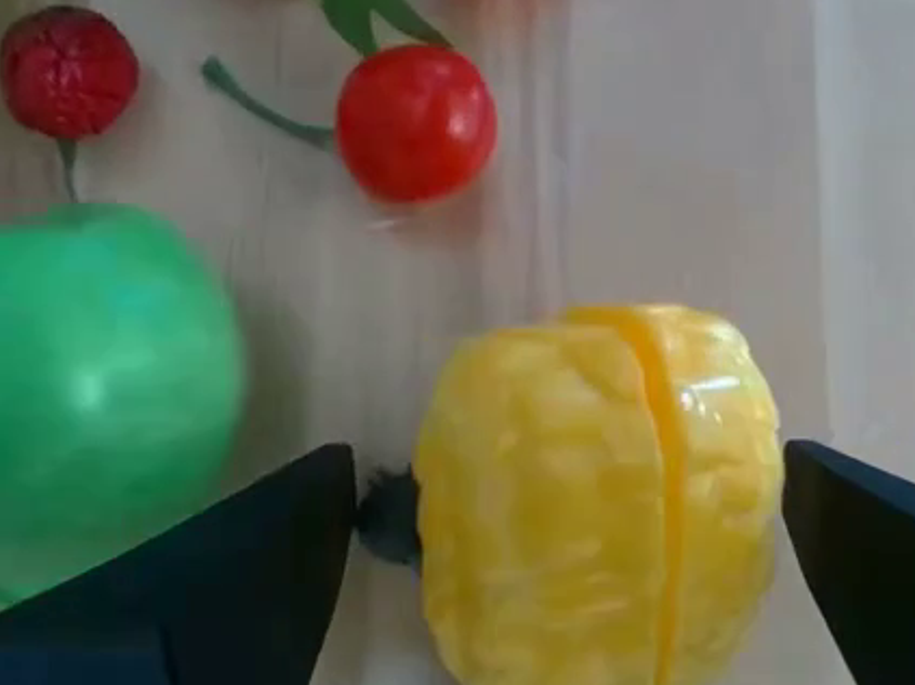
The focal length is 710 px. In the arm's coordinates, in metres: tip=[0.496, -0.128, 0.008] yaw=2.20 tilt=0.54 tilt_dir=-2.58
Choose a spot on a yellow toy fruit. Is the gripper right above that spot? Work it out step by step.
Yellow toy fruit: at (600, 454)
Spot straight below the gripper: (576, 473)
Error right in the image: about -0.001 m
Error up in the image: about 0.002 m
Image right, in the arm's axes = (cos(yaw), sin(yaw)) = (cos(2.20), sin(2.20)) = (-0.589, 0.808)
Image up, in the arm's axes = (-sin(yaw), cos(yaw)) = (-0.808, -0.589)
Move = error right * image right + error up * image up = -0.001 * (-0.589, 0.808) + 0.002 * (-0.808, -0.589) = (-0.001, -0.002) m
New position = tip + move = (0.496, -0.128) + (-0.001, -0.002) = (0.495, -0.130) m
Distance to move = sqrt((-0.001)^2 + (-0.002)^2) = 0.002 m
Lined up (within 0.02 m)? 0.002 < 0.02, so yes
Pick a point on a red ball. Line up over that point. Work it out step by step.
Red ball: at (72, 70)
Spot straight below the gripper: (576, 473)
Error right in the image: about -0.082 m
Error up in the image: about 0.063 m
Image right, in the arm's axes = (cos(yaw), sin(yaw)) = (cos(2.20), sin(2.20)) = (-0.589, 0.808)
Image up, in the arm's axes = (-sin(yaw), cos(yaw)) = (-0.808, -0.589)
Move = error right * image right + error up * image up = -0.082 * (-0.589, 0.808) + 0.063 * (-0.808, -0.589) = (-0.003, -0.103) m
New position = tip + move = (0.496, -0.128) + (-0.003, -0.103) = (0.493, -0.231) m
Distance to move = sqrt((-0.003)^2 + (-0.103)^2) = 0.103 m
Lined up before moving (within 0.02 m)? 0.103 >= 0.02, so no
